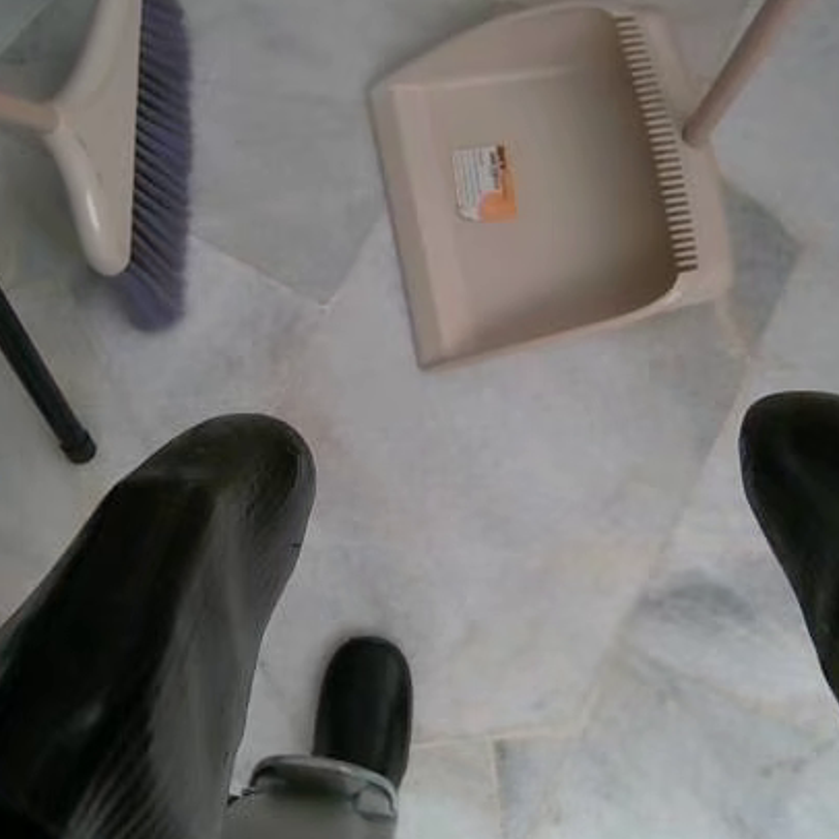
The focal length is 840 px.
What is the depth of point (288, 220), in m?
0.698
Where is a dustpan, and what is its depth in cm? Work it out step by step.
Location: (548, 166)
Edges: (604, 5), (711, 298)
Apparent size = sqrt((711 - 604)**2 + (298 - 5)**2) = 312 px
Physical size ~ 24.5 cm
Depth = focal length * physical size / apparent size = 840 * 24.5 / 312 = 66.0 cm
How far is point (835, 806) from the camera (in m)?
0.631
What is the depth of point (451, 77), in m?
0.698
